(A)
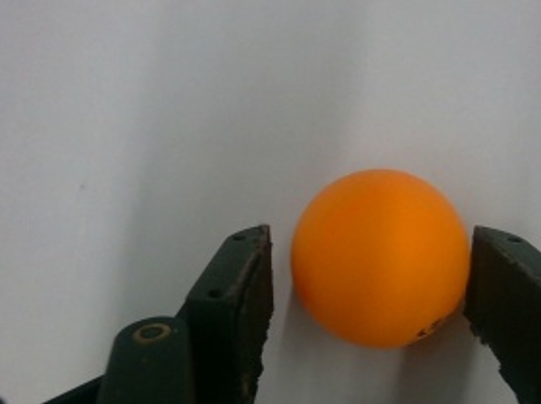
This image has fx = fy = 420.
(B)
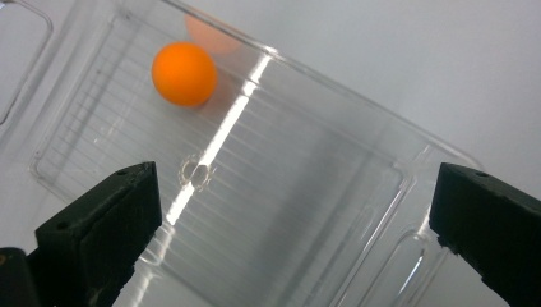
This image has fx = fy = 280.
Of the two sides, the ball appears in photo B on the left.
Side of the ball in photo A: right.
